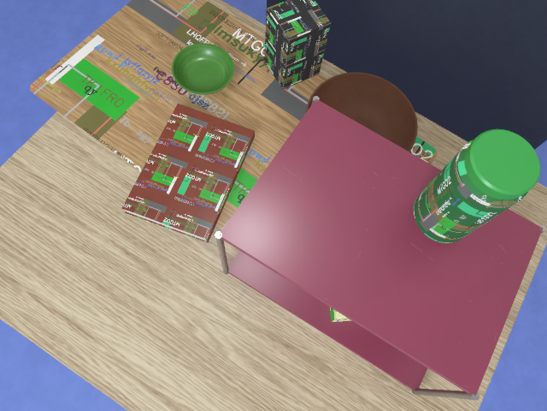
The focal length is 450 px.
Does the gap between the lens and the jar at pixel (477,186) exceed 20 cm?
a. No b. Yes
b
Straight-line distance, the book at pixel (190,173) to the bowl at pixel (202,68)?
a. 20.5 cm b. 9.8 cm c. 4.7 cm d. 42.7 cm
a
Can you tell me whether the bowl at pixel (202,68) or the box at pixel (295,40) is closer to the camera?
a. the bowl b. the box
b
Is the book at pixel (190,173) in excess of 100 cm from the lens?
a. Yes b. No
b
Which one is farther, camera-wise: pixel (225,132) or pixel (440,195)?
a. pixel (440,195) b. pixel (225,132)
b
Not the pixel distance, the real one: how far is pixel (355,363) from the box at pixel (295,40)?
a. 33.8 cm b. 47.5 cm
b
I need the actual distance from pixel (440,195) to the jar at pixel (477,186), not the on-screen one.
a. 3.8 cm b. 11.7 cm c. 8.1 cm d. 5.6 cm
d
